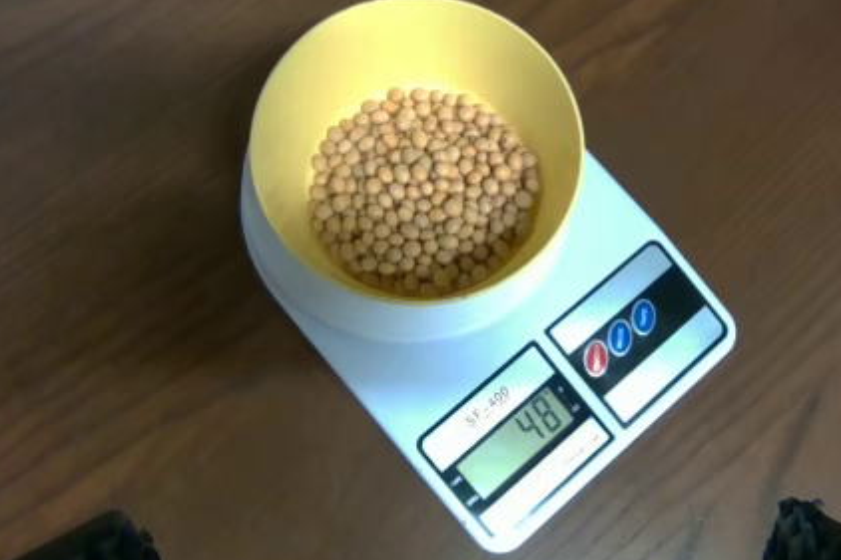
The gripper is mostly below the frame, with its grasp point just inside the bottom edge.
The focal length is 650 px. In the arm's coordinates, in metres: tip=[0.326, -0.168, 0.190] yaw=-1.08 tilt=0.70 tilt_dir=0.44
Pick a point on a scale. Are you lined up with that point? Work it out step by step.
Scale: at (399, 393)
Spot straight below the gripper: (440, 507)
Offset right in the image ≈ -0.018 m
Offset up in the image ≈ 0.046 m
Image right, in the arm's axes = (cos(yaw), sin(yaw)) = (cos(-1.08), sin(-1.08)) = (0.471, -0.882)
Image up, in the arm's axes = (-sin(yaw), cos(yaw)) = (0.882, 0.471)
Move = offset right × image right + offset up × image up = -0.018 × (0.471, -0.882) + 0.046 × (0.882, 0.471) = (0.032, 0.038) m
New position = tip + move = (0.326, -0.168) + (0.032, 0.038) = (0.358, -0.130) m
Length of the move = √(0.032² + 0.038²) = 0.050 m
Lined up (within 0.02 m)? 0.050 ≥ 0.02, so no
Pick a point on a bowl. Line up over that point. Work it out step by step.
Bowl: at (417, 42)
Spot straight below the gripper: (440, 507)
Offset right in the image ≈ -0.013 m
Offset up in the image ≈ 0.180 m
Image right, in the arm's axes = (cos(yaw), sin(yaw)) = (cos(-1.08), sin(-1.08)) = (0.471, -0.882)
Image up, in the arm's axes = (-sin(yaw), cos(yaw)) = (0.882, 0.471)
Move = offset right × image right + offset up × image up = -0.013 × (0.471, -0.882) + 0.180 × (0.882, 0.471) = (0.153, 0.096) m
New position = tip + move = (0.326, -0.168) + (0.153, 0.096) = (0.479, -0.072) m
Length of the move = √(0.153² + 0.096²) = 0.181 m
Lined up to begin with (within 0.02 m)? 0.181 ≥ 0.02, so no
